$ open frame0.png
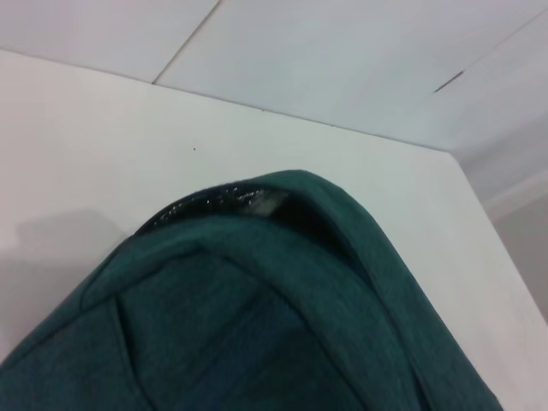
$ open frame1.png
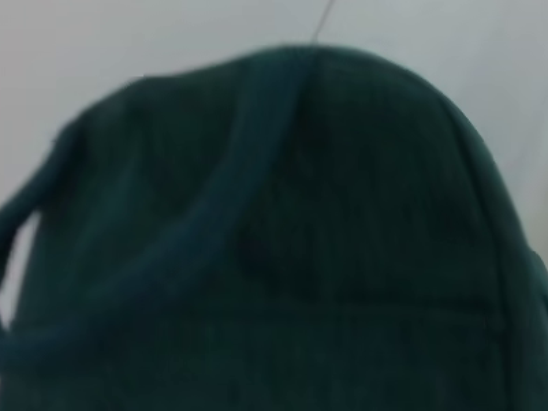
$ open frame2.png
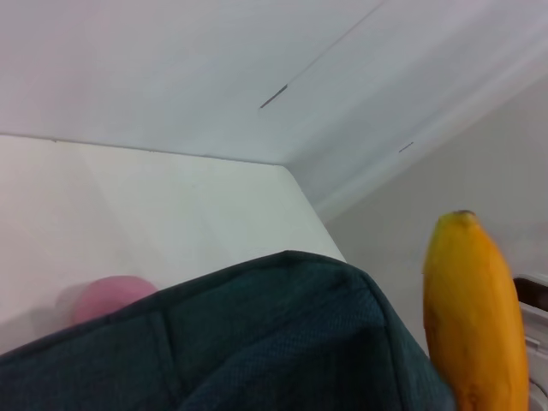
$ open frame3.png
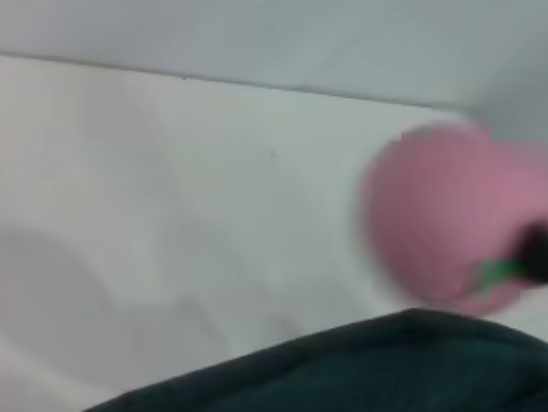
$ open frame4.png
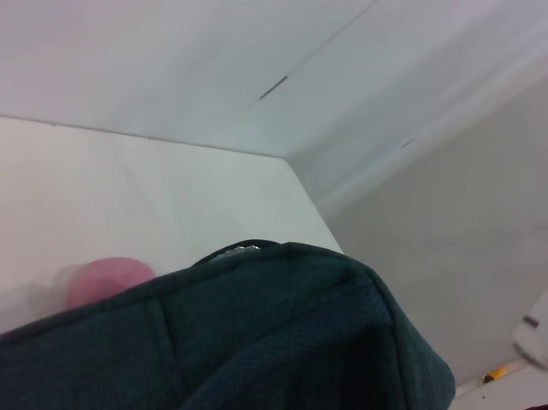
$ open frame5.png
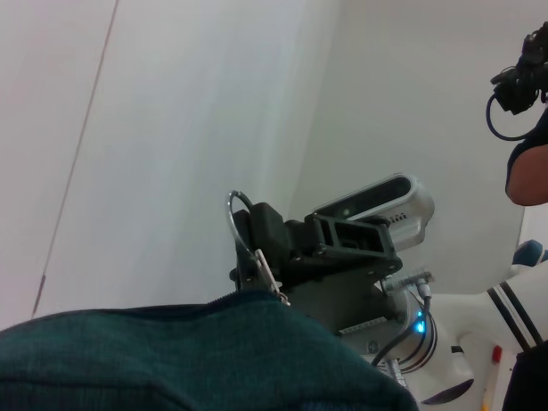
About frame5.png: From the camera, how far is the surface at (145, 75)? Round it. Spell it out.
sixty-seven centimetres
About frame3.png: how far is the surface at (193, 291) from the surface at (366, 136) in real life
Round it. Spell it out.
twenty-six centimetres
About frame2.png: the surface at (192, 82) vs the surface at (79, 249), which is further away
the surface at (192, 82)
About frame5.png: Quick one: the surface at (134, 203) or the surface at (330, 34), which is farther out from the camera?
the surface at (330, 34)
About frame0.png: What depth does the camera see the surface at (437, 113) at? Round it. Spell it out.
seventy-five centimetres
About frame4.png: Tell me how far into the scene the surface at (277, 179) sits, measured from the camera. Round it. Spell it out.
eighty-five centimetres
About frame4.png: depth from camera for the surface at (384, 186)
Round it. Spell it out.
one hundred forty-four centimetres
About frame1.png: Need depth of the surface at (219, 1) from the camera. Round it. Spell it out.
fifty-nine centimetres
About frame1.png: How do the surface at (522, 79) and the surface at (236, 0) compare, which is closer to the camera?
the surface at (236, 0)
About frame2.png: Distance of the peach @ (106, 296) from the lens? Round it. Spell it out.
thirty-nine centimetres
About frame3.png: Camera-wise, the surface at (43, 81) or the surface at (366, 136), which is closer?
the surface at (43, 81)
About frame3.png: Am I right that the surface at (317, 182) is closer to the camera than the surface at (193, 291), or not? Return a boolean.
false
